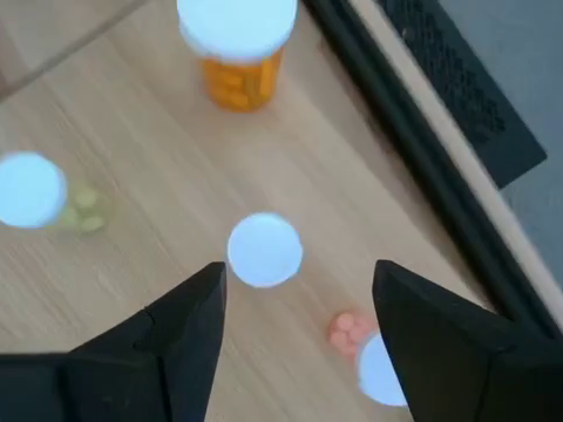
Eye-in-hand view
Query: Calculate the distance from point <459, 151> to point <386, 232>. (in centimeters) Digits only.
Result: 9.4
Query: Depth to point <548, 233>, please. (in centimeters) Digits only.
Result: 114.8
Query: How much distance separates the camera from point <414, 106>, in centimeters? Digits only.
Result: 24.3
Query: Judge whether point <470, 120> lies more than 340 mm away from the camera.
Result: yes
